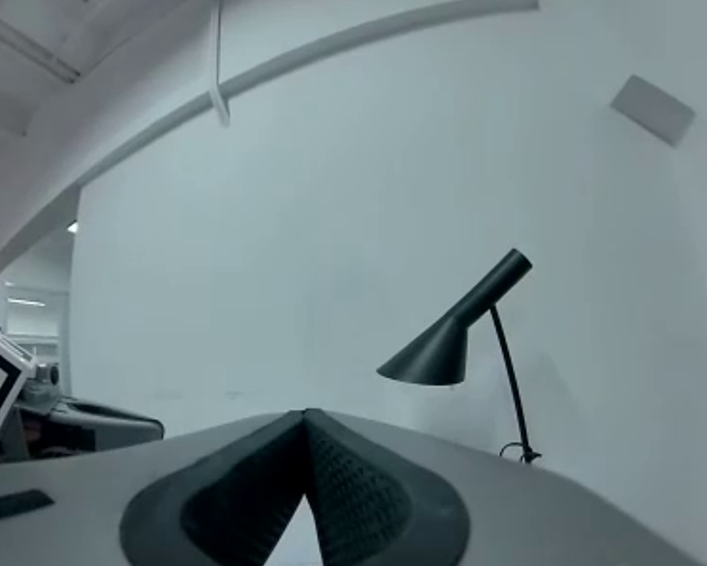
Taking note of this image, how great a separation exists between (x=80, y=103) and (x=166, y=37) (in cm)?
90.0

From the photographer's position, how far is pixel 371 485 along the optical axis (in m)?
0.070

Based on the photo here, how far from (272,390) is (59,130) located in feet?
8.217

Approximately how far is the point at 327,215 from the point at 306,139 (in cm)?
27.8

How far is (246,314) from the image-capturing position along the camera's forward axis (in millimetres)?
782

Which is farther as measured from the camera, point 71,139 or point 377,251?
point 71,139

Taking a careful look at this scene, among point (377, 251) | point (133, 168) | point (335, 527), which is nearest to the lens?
point (335, 527)

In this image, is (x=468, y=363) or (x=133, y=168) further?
(x=133, y=168)

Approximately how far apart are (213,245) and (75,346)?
957mm

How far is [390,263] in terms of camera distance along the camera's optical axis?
0.719 metres

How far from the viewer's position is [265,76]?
0.908 m

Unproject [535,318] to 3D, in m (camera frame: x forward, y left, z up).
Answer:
(0.628, -0.422, -0.083)

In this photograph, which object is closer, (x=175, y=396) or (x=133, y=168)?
(x=175, y=396)

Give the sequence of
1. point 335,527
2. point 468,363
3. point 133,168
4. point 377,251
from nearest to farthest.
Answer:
point 335,527
point 468,363
point 377,251
point 133,168

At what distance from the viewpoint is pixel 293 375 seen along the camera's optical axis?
727mm

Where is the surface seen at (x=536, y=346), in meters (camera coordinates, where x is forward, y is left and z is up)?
(0.618, -0.424, -0.147)

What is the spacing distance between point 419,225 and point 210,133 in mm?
854

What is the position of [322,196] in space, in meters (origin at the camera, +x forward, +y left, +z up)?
(0.787, 0.085, 0.245)

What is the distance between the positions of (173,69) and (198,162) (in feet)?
2.186

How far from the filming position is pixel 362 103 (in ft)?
2.651

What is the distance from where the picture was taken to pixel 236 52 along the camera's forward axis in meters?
0.909

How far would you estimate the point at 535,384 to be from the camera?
0.605 meters

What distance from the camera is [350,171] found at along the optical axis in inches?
30.70
